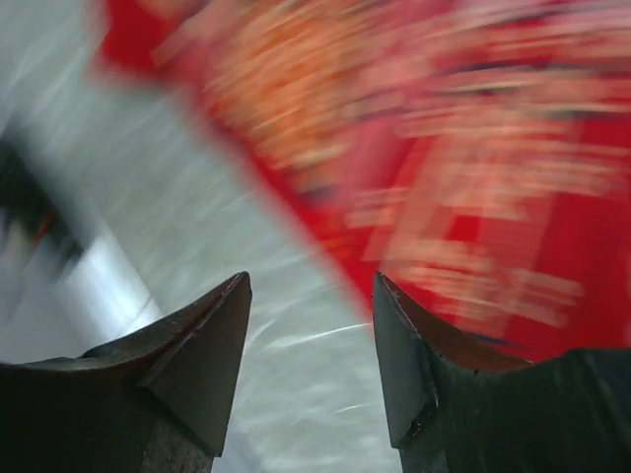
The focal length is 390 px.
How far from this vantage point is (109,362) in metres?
0.066

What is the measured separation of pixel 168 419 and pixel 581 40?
0.872 feet

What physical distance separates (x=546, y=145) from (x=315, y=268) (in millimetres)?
221

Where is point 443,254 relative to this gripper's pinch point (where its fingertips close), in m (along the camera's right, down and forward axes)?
(0.082, -0.005, 0.101)

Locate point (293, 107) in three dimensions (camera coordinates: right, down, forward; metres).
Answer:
(-0.022, -0.094, 0.286)

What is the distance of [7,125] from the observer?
508mm

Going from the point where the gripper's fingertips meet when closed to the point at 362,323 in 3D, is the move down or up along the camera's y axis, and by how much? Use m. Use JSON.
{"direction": "down", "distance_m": 0.065}

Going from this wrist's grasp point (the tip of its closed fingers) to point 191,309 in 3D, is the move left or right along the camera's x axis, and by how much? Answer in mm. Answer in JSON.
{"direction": "left", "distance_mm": 30}

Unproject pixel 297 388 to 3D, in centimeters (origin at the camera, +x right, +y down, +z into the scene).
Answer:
(-2.7, 15.6, 39.2)

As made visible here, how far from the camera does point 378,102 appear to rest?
10.18 inches

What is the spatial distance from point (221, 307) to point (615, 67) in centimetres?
24.1

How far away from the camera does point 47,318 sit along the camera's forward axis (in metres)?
0.516

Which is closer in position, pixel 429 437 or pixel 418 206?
pixel 429 437

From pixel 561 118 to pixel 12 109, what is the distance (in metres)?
0.628

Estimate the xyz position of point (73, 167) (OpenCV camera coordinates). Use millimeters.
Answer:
(-312, -84, 478)

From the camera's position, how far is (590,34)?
0.212 metres

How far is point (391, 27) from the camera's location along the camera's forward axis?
9.91 inches

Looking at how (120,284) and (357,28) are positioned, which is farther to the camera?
(120,284)

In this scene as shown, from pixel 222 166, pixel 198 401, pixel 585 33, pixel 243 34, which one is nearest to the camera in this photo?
pixel 198 401

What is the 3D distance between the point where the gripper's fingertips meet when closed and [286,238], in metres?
0.236

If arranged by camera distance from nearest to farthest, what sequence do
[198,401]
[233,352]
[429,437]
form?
[429,437]
[198,401]
[233,352]

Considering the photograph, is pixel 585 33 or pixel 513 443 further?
pixel 585 33

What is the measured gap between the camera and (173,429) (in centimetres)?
7.5

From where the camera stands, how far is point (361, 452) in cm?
37.3

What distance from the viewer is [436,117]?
0.804 ft

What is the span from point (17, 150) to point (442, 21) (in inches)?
21.23

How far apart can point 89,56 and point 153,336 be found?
49.8 centimetres
